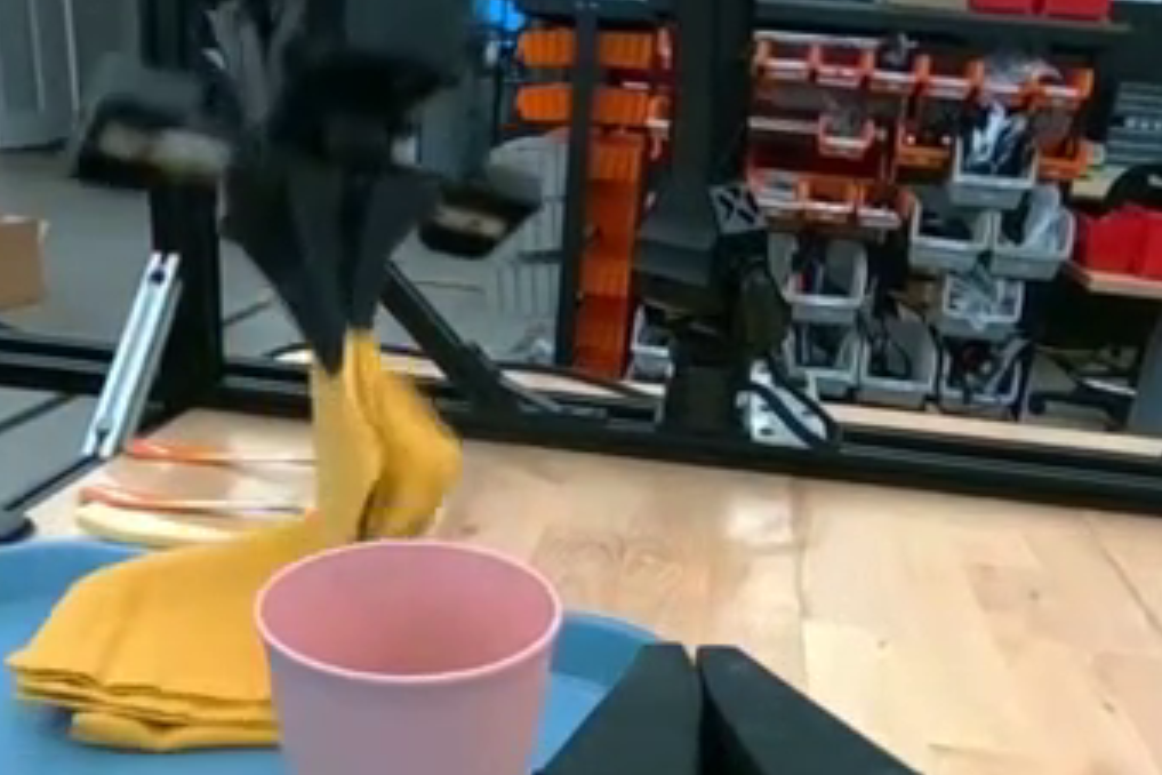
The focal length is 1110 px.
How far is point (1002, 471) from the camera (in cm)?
73.3
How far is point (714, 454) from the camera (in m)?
0.747
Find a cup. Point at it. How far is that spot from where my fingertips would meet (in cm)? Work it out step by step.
Where the fingertips would meet: at (686, 688), depth: about 10.9 cm
Cup: at (409, 625), depth: about 33.5 cm
Forward = object depth - fingertip depth = 33.5 - 10.9 = 22.6 cm
Right of the fingertips: about -6.2 cm
Down from the fingertips: about 2.0 cm
Distance = sqrt(forward^2 + right^2 + down^2) = sqrt(22.6^2 + (-6.2)^2 + 2.0^2) = 23.5 cm
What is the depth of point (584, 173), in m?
2.763
